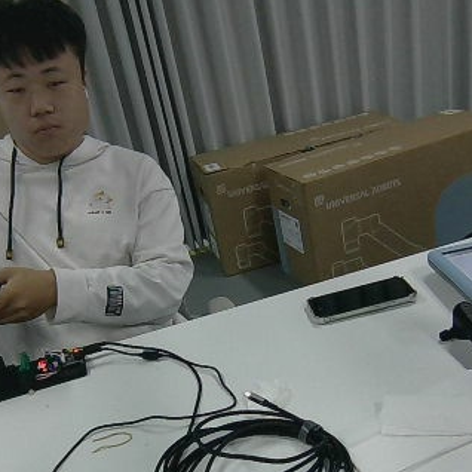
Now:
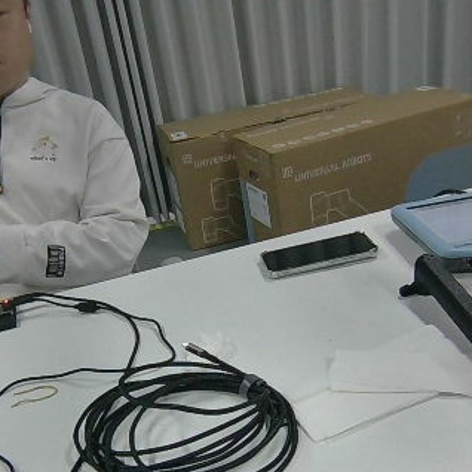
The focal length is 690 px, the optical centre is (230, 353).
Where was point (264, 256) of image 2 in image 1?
[311, 302]
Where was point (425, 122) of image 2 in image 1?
[452, 146]
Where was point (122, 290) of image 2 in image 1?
[181, 337]
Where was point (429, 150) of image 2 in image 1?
[457, 173]
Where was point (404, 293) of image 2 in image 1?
[444, 337]
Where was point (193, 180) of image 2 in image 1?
[227, 208]
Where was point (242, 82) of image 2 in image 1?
[271, 111]
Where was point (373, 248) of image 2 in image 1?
[412, 293]
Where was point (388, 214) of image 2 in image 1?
[424, 258]
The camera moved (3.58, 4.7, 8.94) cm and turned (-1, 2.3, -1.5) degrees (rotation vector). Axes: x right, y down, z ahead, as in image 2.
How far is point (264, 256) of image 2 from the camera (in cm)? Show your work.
Match in image 1: (311, 302)
Lens distortion: small
With the camera's turn undone = (311, 302) rotated by (1, -2.3, 1.5) degrees = (285, 292)
Disparity in y = 292 - 256 = 36 px
Pixels from centre = 292 - 353 = -61 px
Depth = (focal length * move down - pixels from centre * move ahead) / disparity = (690 * 4.7 - (-61) * 8.94) / 36 = (3243 - (-545.34)) / 36 = 3788.34 / 36 = 105.2 cm
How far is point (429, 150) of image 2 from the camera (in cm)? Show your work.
Match in image 1: (457, 173)
Lens distortion: small
With the camera's turn undone = (457, 173) rotated by (1, -2.3, 1.5) degrees = (432, 168)
Disparity in y = 168 - 150 = 18 px
Pixels from centre = 168 - 353 = -185 px
Depth = (focal length * move down - pixels from centre * move ahead) / disparity = (690 * 4.7 - (-185) * 8.94) / 18 = (3243 - (-1653.9)) / 18 = 4896.9 / 18 = 272.0 cm
